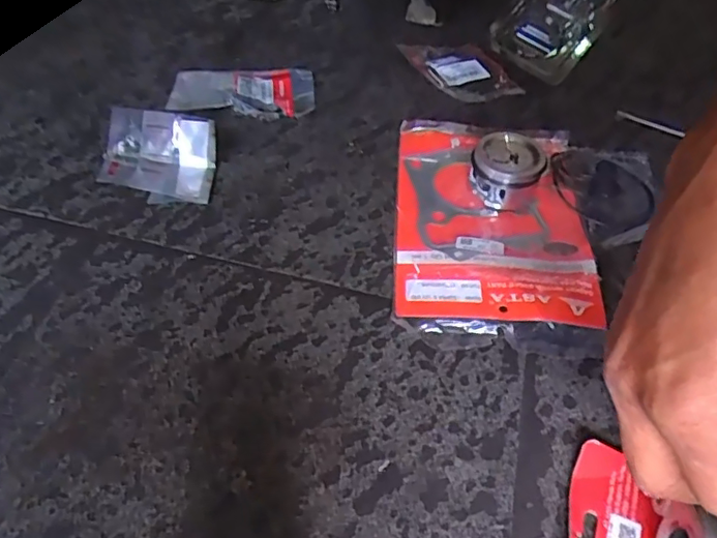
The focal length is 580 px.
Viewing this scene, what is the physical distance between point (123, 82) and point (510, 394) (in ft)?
1.400

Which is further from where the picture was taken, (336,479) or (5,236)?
(5,236)

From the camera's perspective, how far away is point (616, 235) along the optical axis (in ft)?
1.406

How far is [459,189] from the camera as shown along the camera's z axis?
0.456 metres

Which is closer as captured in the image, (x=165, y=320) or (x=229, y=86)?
(x=165, y=320)

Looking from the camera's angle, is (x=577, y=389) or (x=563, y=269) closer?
(x=577, y=389)

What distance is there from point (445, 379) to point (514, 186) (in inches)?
6.20

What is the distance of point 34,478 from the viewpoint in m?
0.300

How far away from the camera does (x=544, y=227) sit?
434 millimetres

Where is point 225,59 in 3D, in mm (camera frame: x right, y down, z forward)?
(-127, -199, 553)

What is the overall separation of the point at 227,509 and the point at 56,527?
82 millimetres

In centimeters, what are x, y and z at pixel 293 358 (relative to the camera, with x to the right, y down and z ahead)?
(-4.0, 5.5, 35.5)

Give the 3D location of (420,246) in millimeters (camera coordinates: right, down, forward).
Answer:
(44, -16, 410)

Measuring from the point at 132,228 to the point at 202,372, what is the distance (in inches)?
5.25

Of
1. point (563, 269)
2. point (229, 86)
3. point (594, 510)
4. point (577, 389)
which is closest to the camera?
point (594, 510)

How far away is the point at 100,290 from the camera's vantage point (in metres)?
0.378

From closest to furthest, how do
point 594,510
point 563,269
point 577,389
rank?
1. point 594,510
2. point 577,389
3. point 563,269

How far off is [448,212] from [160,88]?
0.283 metres

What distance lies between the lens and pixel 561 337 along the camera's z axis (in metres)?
0.371

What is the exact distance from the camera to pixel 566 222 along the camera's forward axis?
43.4cm

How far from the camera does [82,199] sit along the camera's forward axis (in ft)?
1.414

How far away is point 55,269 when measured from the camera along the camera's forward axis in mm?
387

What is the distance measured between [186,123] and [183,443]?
0.794ft
